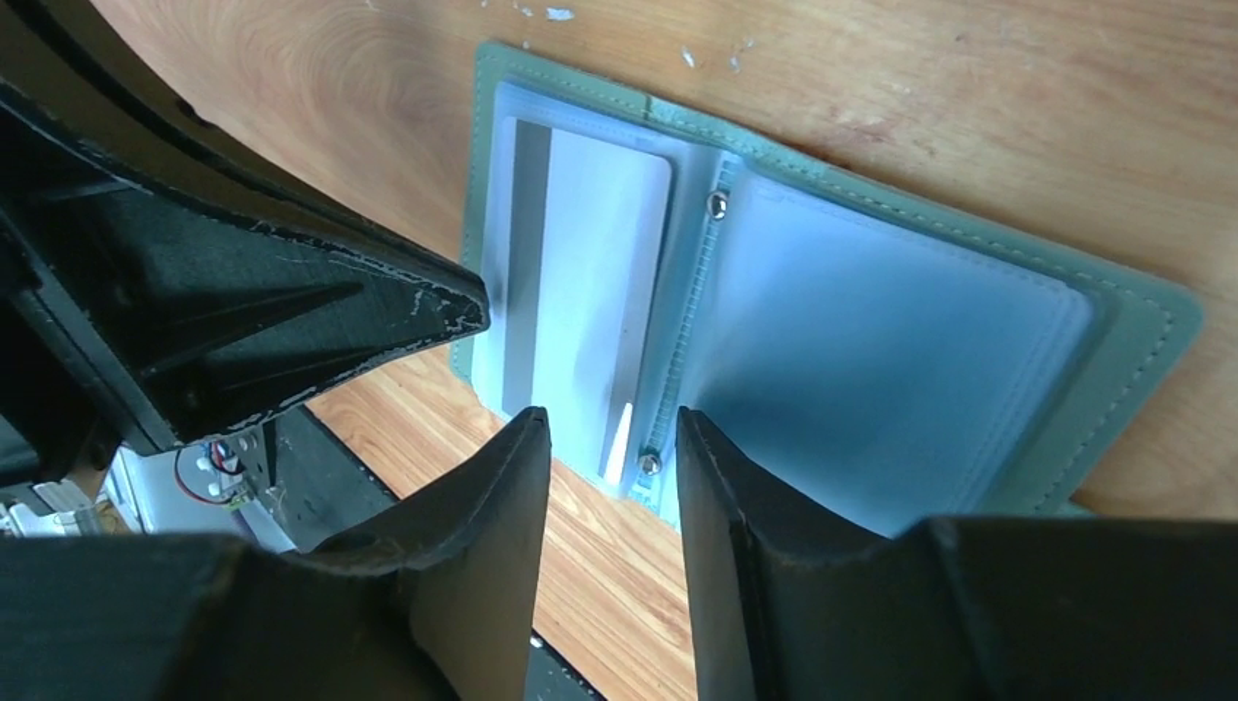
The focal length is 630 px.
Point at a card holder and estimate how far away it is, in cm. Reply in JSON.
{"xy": [1043, 357], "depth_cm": 9.7}
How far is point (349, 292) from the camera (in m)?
0.152
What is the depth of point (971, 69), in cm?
9.9
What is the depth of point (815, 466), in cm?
12.5
